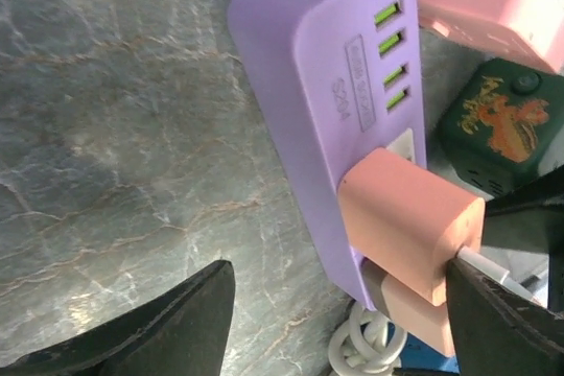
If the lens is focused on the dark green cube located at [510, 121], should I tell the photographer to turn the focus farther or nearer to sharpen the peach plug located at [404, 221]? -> Nearer.
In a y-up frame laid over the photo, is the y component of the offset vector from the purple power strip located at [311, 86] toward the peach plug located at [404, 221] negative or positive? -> Negative.
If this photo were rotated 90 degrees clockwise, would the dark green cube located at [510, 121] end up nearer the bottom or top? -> Bottom.
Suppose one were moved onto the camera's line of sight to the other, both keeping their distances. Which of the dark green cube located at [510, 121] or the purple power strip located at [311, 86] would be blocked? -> The dark green cube.
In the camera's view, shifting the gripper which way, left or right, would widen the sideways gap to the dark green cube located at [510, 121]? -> Left.
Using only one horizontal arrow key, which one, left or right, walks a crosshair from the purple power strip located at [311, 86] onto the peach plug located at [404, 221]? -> Right.
